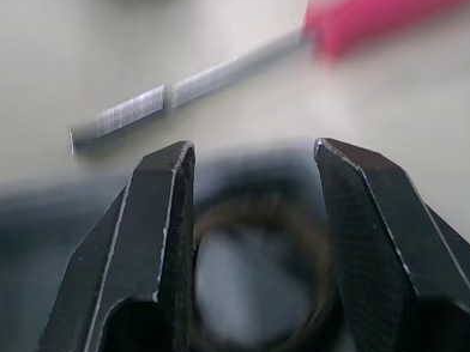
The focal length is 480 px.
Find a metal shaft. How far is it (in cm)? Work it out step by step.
Position in the image: (155, 103)
Edges: (71, 141), (309, 35)
Span in pixels = √((309 - 71)² + (141 - 35)²) = 261 px
Real span ≈ 8.6 cm
Depth = focal length · real span / span in pixels = 480 · 8.6 / 261 = 15.8 cm
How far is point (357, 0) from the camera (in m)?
0.151
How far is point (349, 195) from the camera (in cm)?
7.8
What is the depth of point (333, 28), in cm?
15.0
